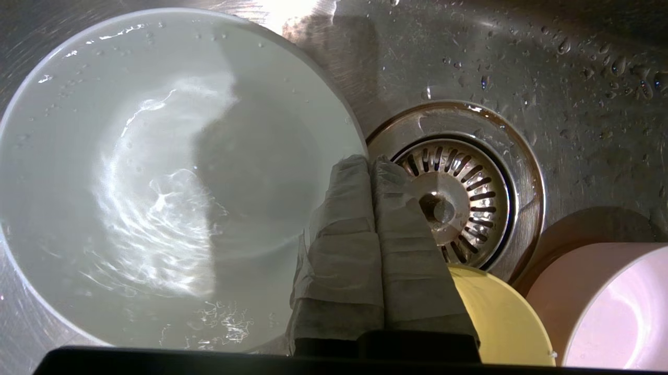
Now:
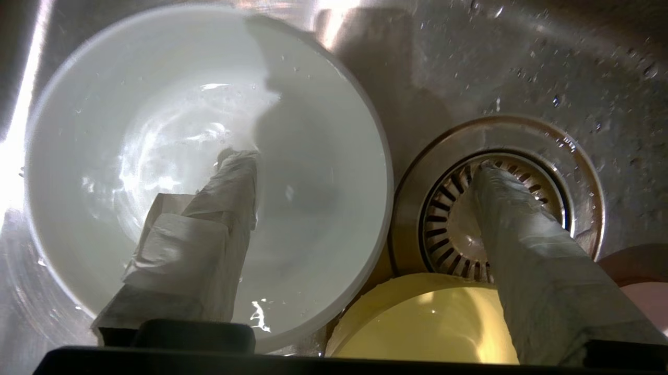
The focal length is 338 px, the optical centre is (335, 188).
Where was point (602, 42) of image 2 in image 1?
[517, 23]
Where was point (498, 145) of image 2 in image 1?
[435, 131]
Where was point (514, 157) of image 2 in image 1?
[453, 141]
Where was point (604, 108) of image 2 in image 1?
[528, 85]
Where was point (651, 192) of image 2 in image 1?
[582, 159]
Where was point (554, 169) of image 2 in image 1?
[491, 148]
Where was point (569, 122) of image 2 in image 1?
[498, 101]
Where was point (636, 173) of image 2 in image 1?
[567, 142]
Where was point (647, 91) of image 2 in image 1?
[564, 66]
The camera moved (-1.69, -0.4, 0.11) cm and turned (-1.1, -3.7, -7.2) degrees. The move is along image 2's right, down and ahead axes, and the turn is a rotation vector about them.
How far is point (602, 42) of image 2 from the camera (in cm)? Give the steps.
Same point in image 1: (517, 23)
Lens distortion: small
Without the rotation = (517, 23) rotated by (1.1, 3.7, 7.2) degrees = (569, 35)
Disparity in x = 569 - 602 = -33 px
Pixels from centre = 569 - 335 = 234 px
Depth = (focal length · move right - pixels from centre · move ahead) / disparity = (338 · (-1.69) - 234 · 0.11) / (-33) = (-571.22 - 25.74) / (-33) = -596.96 / (-33) = 18.1 cm
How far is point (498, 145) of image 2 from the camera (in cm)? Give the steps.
Same point in image 1: (435, 131)
Lens distortion: small
Without the rotation = (435, 131) rotated by (1.1, 3.7, 7.2) degrees = (467, 138)
Disparity in x = 467 - 498 = -31 px
Pixels from centre = 467 - 335 = 132 px
Depth = (focal length · move right - pixels from centre · move ahead) / disparity = (338 · (-1.69) - 132 · 0.11) / (-31) = (-571.22 - 14.52) / (-31) = -585.74 / (-31) = 18.9 cm
